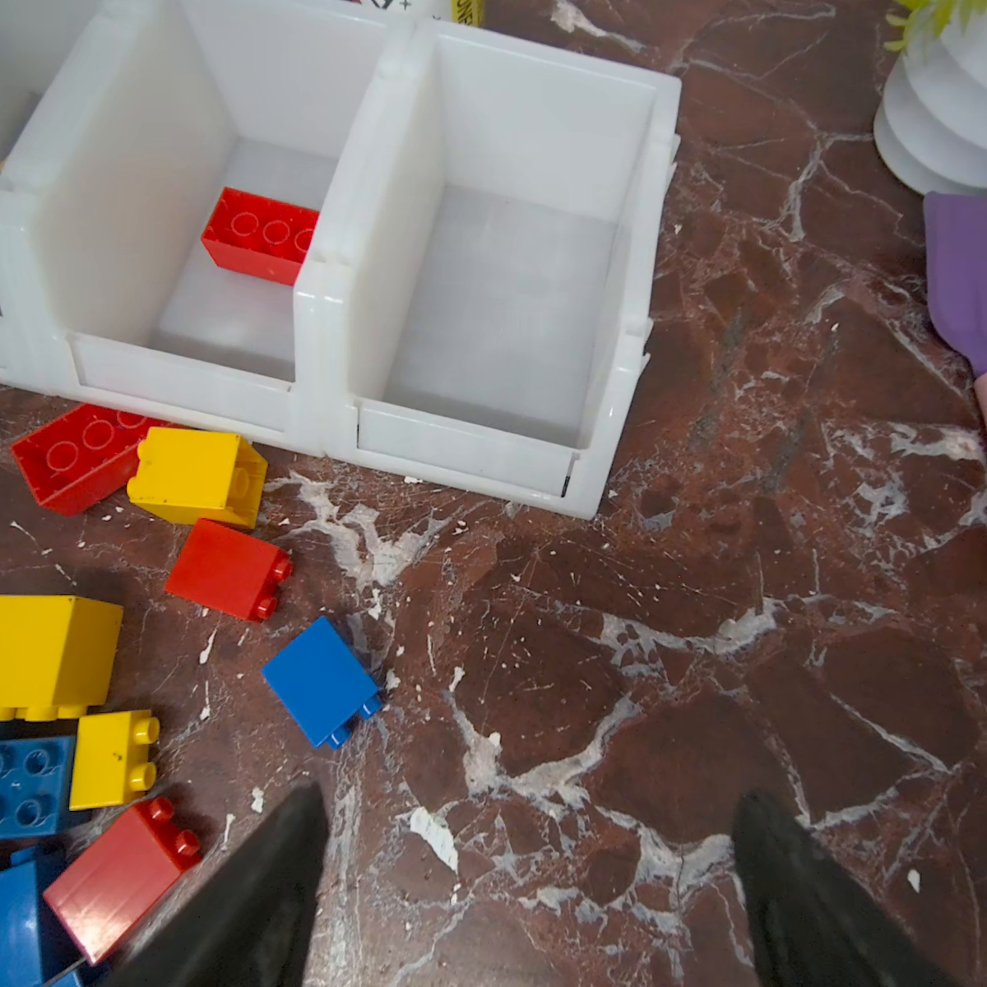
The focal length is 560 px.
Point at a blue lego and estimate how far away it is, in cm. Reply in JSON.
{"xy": [321, 683], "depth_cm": 22.8}
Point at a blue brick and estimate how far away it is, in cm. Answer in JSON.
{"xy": [8, 943], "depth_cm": 19.6}
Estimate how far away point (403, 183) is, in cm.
24.1
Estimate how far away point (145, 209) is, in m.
0.260
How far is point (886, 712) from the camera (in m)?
0.254
